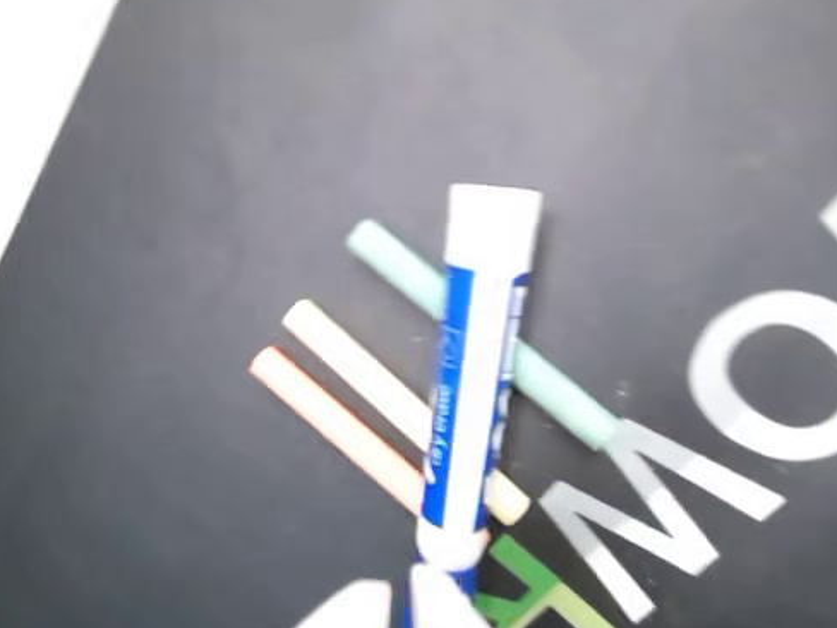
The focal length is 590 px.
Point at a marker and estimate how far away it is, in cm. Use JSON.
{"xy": [489, 220], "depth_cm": 12.4}
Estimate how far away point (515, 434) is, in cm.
15.9
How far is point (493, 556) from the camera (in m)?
0.168
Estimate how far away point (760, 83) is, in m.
0.128
